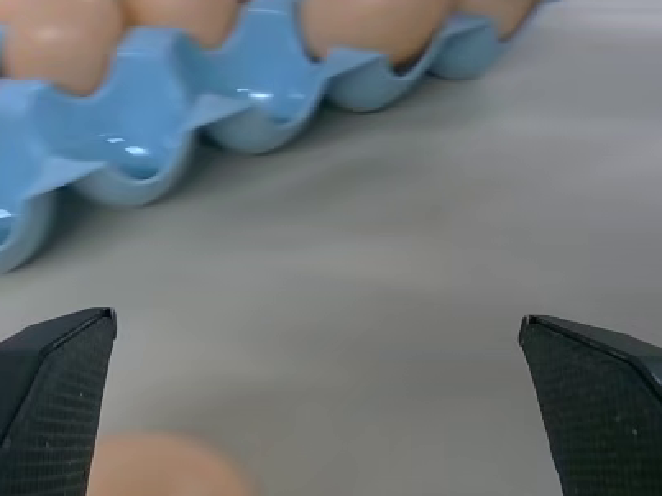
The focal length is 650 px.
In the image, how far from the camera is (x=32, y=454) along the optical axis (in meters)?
0.065

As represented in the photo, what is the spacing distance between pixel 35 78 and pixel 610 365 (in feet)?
0.643

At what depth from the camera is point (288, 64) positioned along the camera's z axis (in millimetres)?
226

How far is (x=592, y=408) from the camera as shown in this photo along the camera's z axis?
8.4 centimetres

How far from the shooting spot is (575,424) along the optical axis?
89 millimetres

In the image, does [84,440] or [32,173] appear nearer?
[84,440]

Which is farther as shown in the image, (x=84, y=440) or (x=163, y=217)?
(x=163, y=217)

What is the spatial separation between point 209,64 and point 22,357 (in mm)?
170

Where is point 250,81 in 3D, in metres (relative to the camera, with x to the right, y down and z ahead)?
(-0.028, -0.058, 0.227)

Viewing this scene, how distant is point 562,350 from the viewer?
0.093m

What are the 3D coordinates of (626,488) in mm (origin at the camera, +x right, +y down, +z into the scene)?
(34, 28, 75)

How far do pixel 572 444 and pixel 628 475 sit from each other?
0.015m

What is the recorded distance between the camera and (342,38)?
227 millimetres

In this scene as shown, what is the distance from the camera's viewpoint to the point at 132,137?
21.0 cm

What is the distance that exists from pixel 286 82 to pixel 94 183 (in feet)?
0.248

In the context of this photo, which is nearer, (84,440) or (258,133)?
(84,440)

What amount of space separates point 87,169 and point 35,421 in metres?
0.131

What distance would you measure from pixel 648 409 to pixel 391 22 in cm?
17.9

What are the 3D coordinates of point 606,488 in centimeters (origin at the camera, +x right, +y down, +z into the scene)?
(3.3, 2.9, 7.9)

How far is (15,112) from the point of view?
0.180 meters

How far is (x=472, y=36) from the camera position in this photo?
24.9cm
